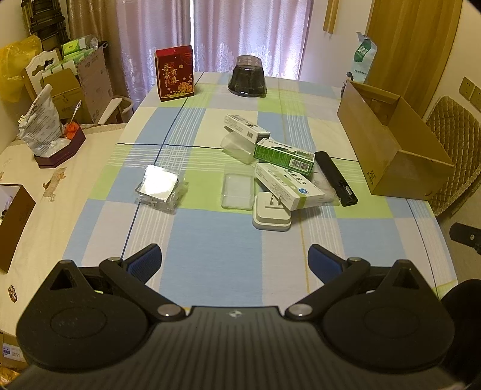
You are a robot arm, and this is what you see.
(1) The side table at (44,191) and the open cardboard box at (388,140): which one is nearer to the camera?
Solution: The open cardboard box.
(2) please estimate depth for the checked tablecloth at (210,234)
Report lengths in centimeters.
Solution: 35.3 centimeters.
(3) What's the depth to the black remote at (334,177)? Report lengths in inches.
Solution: 17.3 inches.
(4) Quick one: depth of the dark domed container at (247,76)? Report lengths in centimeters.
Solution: 62.4 centimeters.
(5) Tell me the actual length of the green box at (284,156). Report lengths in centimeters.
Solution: 11.5 centimeters.
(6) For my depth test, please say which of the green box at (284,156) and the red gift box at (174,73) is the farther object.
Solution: The red gift box.
